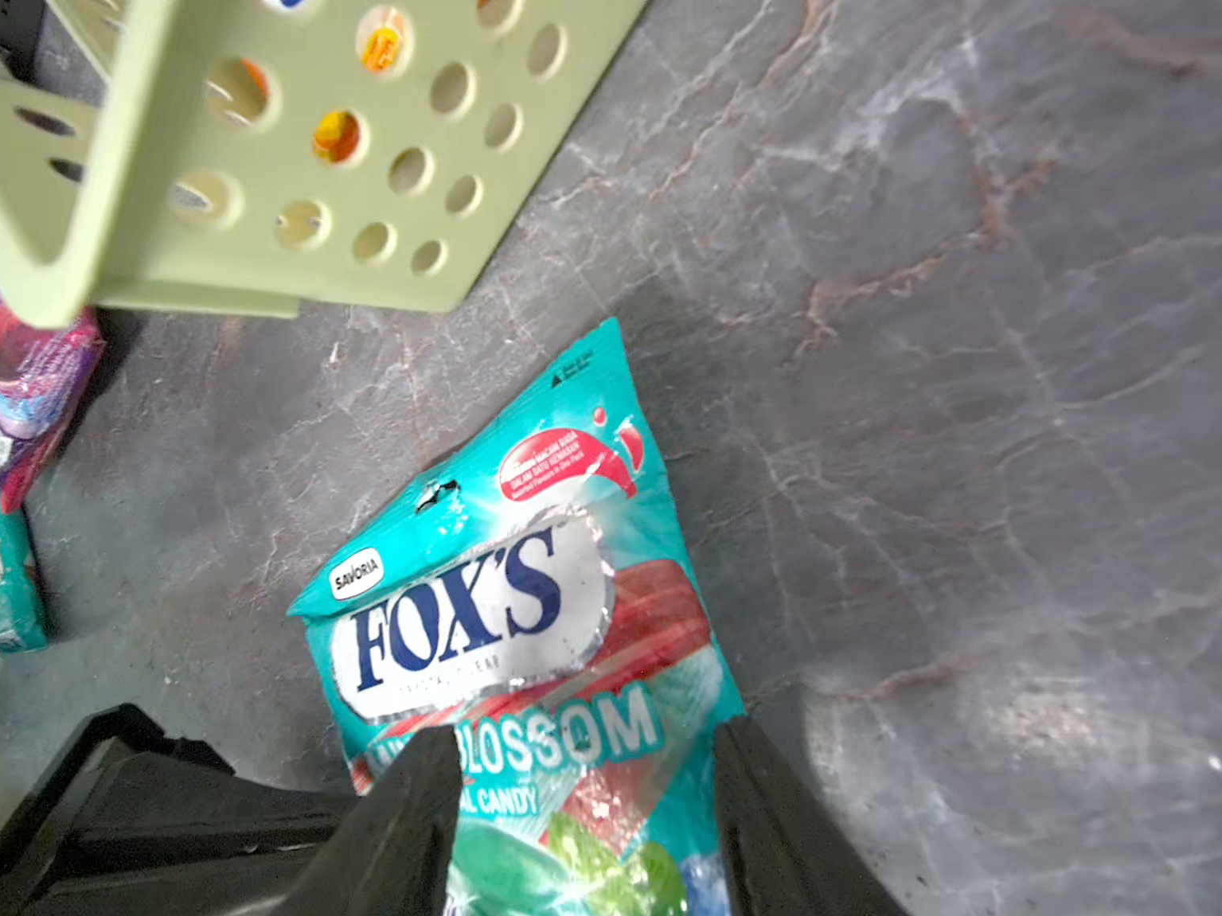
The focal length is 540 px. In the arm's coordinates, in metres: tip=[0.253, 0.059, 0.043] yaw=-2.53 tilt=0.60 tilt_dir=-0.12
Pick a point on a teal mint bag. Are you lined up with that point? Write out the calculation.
Teal mint bag: pixel (503, 614)
Going straight down, the gripper lands at: (602, 748)
Gap right in the image ≈ -0.024 m
Gap up in the image ≈ 0.019 m
Image right, in the arm's axes = (cos(yaw), sin(yaw)) = (cos(-2.53), sin(-2.53)) = (-0.819, -0.574)
Image up, in the arm's axes = (-sin(yaw), cos(yaw)) = (0.574, -0.819)
Move = gap right × image right + gap up × image up = -0.024 × (-0.819, -0.574) + 0.019 × (0.574, -0.819) = (0.031, -0.002) m
New position = tip + move = (0.253, 0.059) + (0.031, -0.002) = (0.284, 0.057) m
Length of the move = √(0.031² + (-0.002)²) = 0.031 m
Lined up (within 0.02 m)? 0.031 ≥ 0.02, so no
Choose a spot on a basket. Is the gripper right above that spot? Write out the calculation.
Basket: pixel (312, 147)
Going straight down, the gripper lands at: (602, 748)
Gap right in the image ≈ -0.033 m
Gap up in the image ≈ 0.094 m
Image right, in the arm's axes = (cos(yaw), sin(yaw)) = (cos(-2.53), sin(-2.53)) = (-0.819, -0.574)
Image up, in the arm's axes = (-sin(yaw), cos(yaw)) = (0.574, -0.819)
Move = gap right × image right + gap up × image up = -0.033 × (-0.819, -0.574) + 0.094 × (0.574, -0.819) = (0.081, -0.058) m
New position = tip + move = (0.253, 0.059) + (0.081, -0.058) = (0.334, 0.001) m
Length of the move = √(0.081² + (-0.058)²) = 0.100 m
Lined up (within 0.02 m)? 0.100 ≥ 0.02, so no
